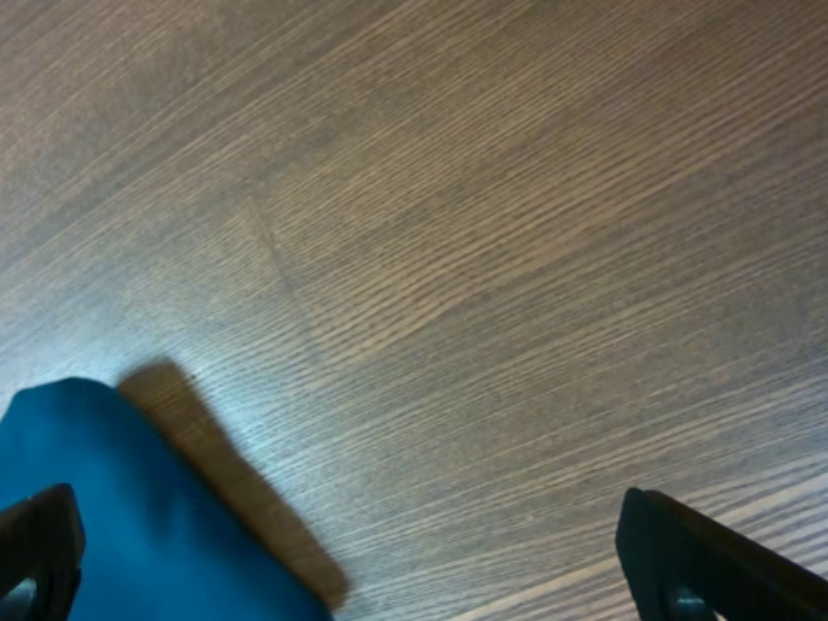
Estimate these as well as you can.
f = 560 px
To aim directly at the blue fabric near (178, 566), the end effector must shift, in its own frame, down.
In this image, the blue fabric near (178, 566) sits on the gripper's left.
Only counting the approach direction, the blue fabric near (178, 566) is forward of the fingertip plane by 4.4 inches.
